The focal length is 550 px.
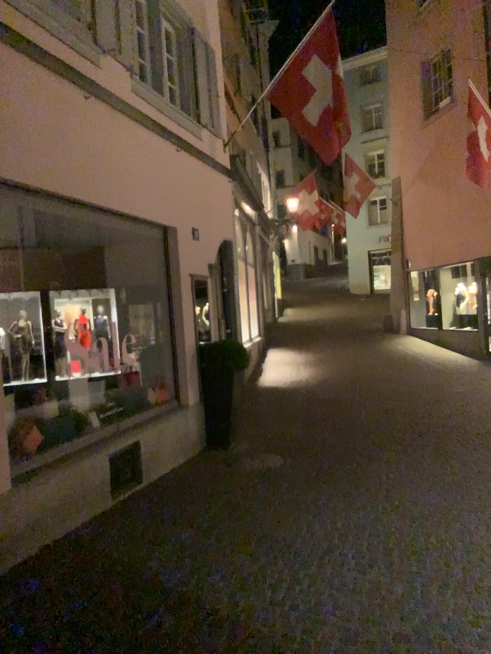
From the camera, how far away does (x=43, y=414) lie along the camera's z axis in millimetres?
4578

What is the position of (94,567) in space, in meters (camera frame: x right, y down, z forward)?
(-0.99, 1.64, 3.64)

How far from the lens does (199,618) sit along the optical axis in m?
3.06

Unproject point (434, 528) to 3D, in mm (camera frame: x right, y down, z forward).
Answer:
(1537, 1689, 4430)

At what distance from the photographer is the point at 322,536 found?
420 cm

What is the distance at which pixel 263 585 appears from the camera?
11.3 feet

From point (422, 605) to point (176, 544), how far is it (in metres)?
1.72

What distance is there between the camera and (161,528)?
4.28m

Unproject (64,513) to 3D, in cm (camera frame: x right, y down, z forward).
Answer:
(-139, 149, 423)

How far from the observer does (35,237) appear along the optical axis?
15.3 feet

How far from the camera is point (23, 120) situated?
3.99m

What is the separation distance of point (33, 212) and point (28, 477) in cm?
205

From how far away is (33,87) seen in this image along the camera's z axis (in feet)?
13.5

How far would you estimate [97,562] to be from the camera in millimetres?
3713
